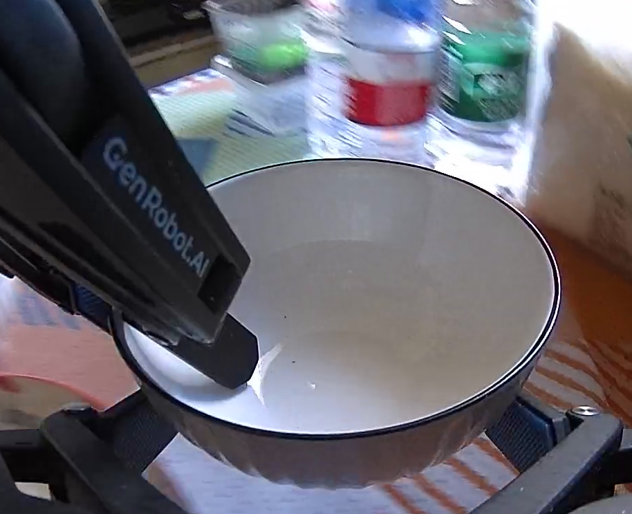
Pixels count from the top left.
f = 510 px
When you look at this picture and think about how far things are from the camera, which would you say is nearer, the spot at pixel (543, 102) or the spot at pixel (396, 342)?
The spot at pixel (396, 342).
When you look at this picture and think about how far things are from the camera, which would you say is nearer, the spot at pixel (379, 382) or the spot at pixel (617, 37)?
The spot at pixel (379, 382).
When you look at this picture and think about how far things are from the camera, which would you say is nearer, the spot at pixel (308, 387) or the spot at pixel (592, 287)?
The spot at pixel (308, 387).
